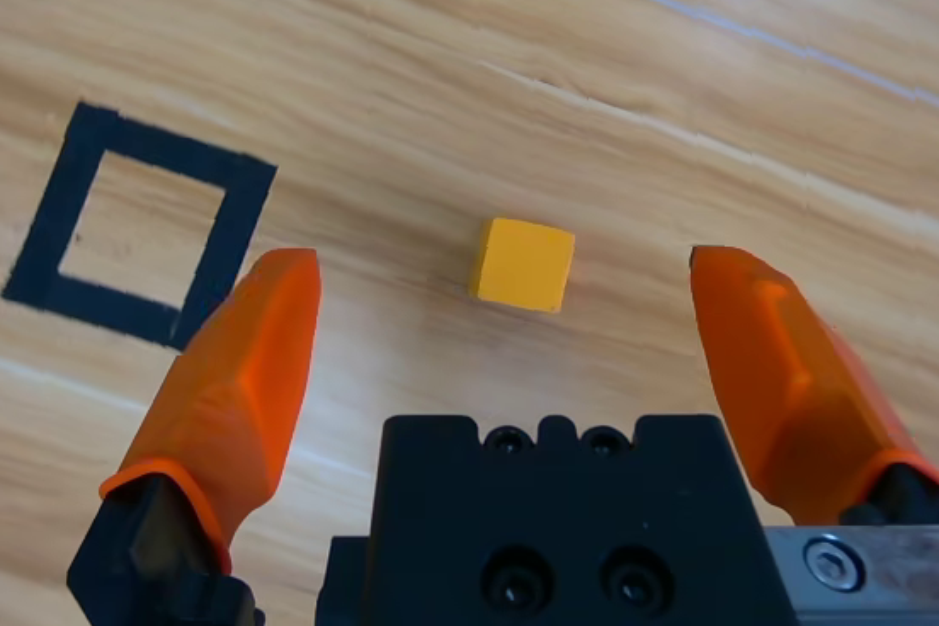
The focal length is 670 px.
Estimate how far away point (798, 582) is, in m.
0.071
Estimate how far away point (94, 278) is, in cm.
32.2
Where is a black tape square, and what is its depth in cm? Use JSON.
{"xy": [99, 130], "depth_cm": 32.8}
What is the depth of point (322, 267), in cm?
33.4
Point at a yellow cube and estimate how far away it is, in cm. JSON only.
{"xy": [523, 262], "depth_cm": 30.5}
